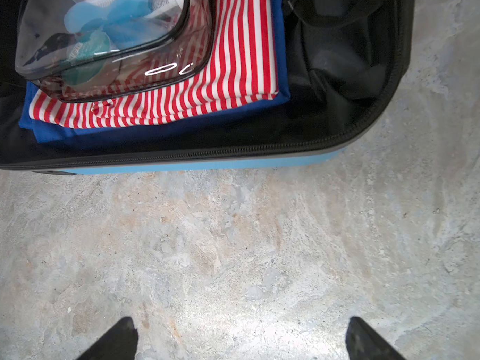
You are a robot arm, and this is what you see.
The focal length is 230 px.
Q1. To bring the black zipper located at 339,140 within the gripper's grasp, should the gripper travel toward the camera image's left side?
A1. No

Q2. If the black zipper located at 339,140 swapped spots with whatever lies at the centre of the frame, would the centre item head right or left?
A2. Right

